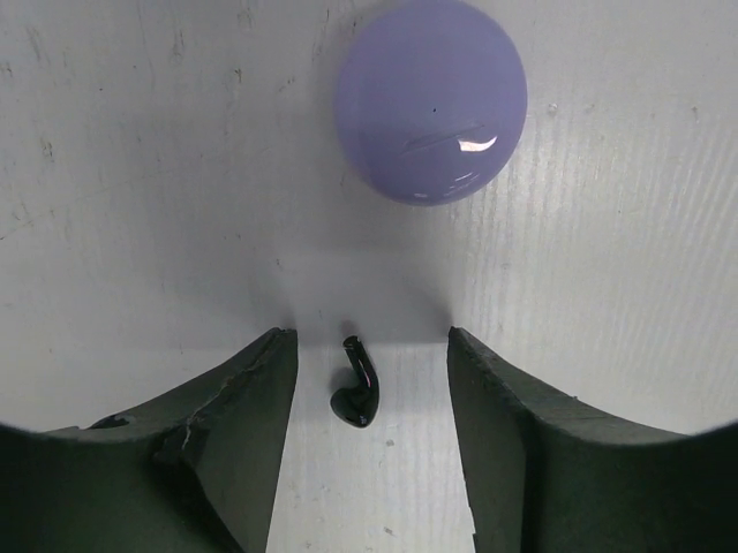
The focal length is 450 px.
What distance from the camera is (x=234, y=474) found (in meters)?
0.09

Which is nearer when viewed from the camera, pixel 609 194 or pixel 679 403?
pixel 609 194

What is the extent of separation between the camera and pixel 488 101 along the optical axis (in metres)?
0.11

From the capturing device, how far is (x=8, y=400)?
6.20 inches

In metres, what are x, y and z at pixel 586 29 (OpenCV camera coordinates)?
(0.057, -0.066, 0.117)

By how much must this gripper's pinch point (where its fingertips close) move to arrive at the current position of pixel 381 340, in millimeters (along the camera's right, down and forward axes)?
(4, 2, 3)

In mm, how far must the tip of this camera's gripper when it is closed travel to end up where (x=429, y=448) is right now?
56

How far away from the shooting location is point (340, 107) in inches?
4.23

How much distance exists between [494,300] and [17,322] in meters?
0.16

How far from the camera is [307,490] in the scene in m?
0.18

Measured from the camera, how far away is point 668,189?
0.14 m

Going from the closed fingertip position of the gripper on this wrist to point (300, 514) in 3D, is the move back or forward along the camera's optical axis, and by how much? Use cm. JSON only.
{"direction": "forward", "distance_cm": 3.5}

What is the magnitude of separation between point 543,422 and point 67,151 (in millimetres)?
138

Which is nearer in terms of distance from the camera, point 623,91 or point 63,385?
point 623,91

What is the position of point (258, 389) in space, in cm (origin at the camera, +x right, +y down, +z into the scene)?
(-2.5, 2.5, 10.4)

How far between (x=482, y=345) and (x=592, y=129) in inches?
2.71

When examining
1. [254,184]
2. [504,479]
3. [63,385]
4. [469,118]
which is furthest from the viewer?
[63,385]

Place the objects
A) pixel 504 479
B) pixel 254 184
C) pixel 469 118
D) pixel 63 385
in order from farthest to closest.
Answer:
pixel 63 385 → pixel 254 184 → pixel 469 118 → pixel 504 479

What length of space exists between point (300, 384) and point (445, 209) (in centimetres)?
7.8

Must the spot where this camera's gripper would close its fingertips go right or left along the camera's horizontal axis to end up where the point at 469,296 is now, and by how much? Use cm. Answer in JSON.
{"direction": "right", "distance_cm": 3.3}

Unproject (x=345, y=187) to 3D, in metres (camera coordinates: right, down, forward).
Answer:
(-0.007, -0.027, 0.132)

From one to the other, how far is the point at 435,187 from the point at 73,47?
100mm

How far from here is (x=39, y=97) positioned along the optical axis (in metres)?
0.12

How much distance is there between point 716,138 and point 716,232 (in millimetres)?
30

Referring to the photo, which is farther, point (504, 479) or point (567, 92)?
point (567, 92)

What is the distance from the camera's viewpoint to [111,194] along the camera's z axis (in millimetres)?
130

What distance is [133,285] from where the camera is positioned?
142 mm
